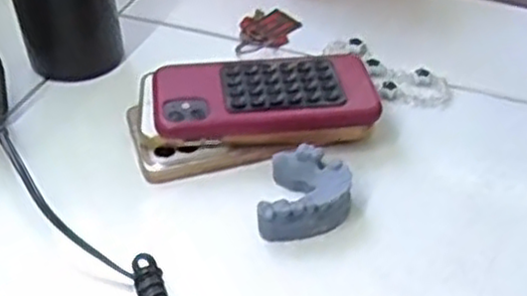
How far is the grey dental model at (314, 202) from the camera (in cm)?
45.4
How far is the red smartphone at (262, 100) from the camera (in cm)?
50.2
